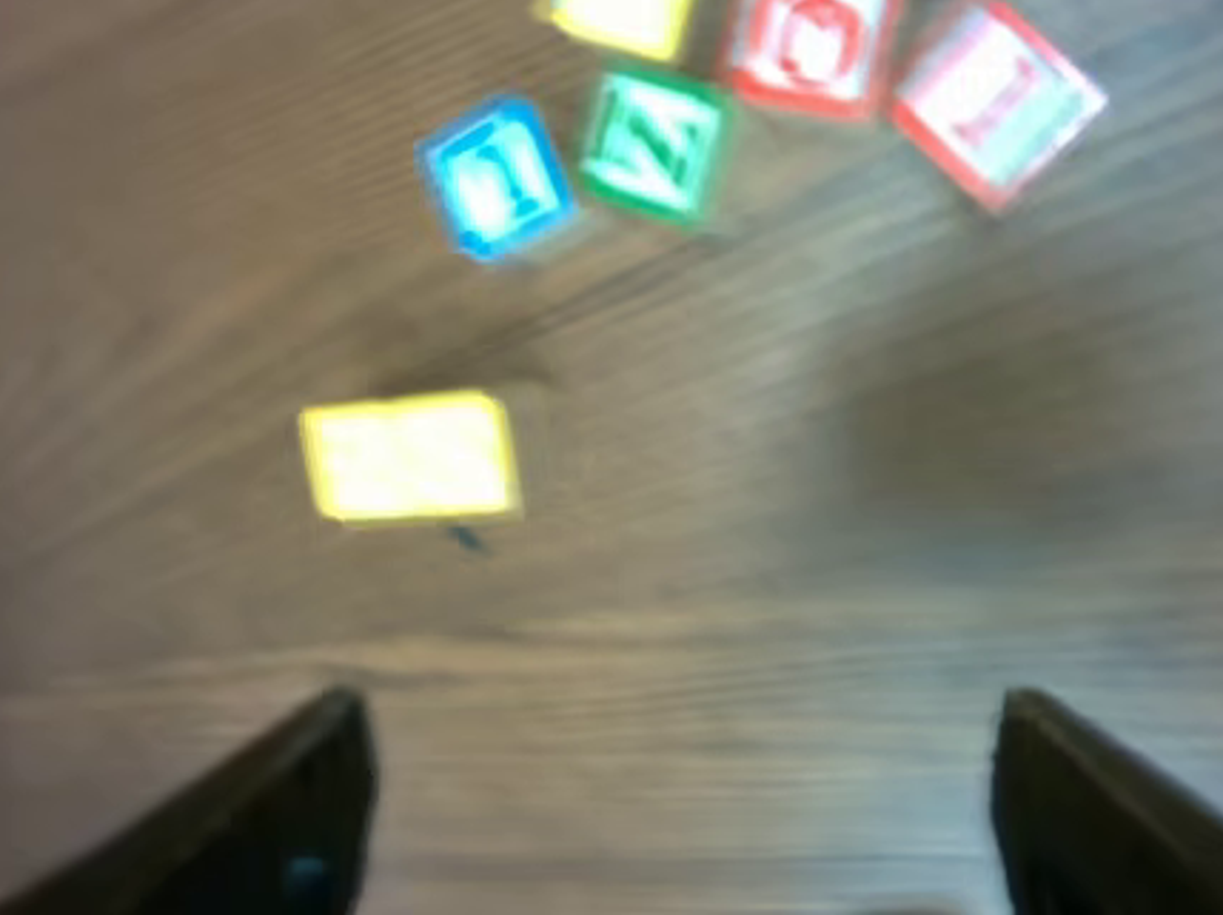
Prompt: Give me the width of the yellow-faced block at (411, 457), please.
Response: 3.0 cm

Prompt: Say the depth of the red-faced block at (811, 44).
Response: 19.0 cm

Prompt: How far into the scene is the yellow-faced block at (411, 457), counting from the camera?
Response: 23.9 cm

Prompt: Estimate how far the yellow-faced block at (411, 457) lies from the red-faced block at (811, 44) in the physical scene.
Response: 13.9 cm

